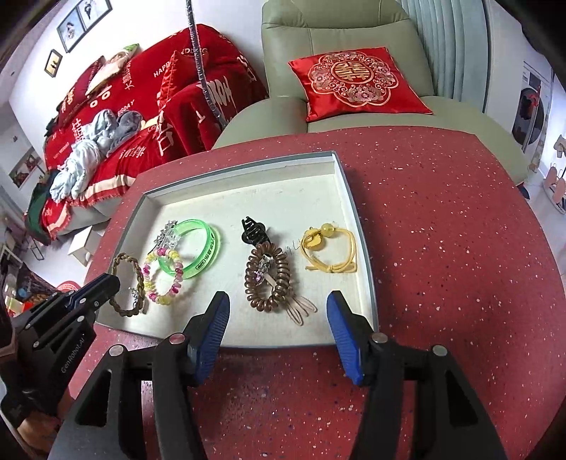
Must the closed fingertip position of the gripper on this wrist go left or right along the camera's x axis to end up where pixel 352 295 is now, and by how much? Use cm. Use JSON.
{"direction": "right", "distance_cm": 6.3}

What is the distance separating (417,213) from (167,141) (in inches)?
29.89

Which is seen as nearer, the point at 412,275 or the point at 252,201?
the point at 412,275

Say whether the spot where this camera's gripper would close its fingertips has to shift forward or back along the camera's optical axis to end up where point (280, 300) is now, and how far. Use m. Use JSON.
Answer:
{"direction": "forward", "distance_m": 0.046}

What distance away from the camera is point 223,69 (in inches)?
32.30

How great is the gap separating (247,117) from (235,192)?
0.428 meters

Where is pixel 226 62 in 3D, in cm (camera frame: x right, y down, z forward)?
(-27.4, -98.2, 86.7)

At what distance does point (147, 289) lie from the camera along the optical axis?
0.719 feet

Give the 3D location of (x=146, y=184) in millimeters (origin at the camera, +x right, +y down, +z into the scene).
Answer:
(-273, -118, 385)

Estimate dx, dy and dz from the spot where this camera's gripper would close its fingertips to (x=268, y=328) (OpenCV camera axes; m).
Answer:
(-0.008, 0.037, 0.044)

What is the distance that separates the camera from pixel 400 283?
0.170m

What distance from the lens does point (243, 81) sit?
93.0 centimetres

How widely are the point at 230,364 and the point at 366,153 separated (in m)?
0.313

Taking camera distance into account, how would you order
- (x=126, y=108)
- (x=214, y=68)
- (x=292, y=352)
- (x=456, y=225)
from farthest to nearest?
(x=126, y=108) → (x=214, y=68) → (x=456, y=225) → (x=292, y=352)

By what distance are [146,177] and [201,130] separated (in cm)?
32.0

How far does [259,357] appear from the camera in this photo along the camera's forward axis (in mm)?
163

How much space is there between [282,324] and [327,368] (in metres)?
0.053

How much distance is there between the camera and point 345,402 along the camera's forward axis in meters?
0.127

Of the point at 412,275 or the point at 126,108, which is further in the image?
the point at 126,108

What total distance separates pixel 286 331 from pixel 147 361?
0.122m

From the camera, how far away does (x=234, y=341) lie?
173 millimetres

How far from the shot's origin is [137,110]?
3.349 ft

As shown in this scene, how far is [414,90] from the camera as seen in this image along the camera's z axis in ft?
2.047

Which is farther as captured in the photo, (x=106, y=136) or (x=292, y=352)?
(x=106, y=136)

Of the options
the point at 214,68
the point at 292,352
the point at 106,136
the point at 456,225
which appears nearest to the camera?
the point at 292,352

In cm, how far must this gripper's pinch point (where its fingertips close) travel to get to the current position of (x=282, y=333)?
5.6

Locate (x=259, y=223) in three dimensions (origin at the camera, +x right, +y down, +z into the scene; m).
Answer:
(-0.017, -0.017, 0.208)
